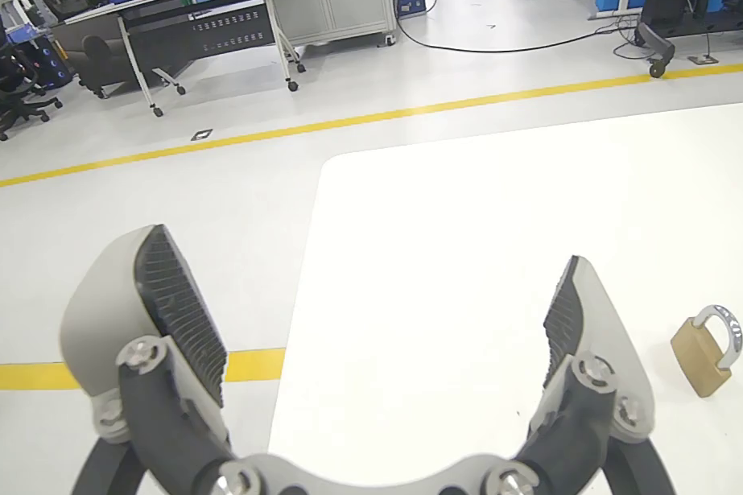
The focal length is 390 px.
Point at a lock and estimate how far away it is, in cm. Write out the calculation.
Location: (709, 350)
Edges: (691, 317), (729, 377)
Size in pixels = √((729 - 691)² + (377 - 317)²) = 71 px
Actual size ≈ 4.3 cm
Distance from the camera = focal length · actual size / size in pixels = 390 · 4.3 / 71 = 23.6 cm
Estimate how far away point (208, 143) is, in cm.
227.2
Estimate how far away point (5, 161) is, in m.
2.751
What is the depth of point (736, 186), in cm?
37.9
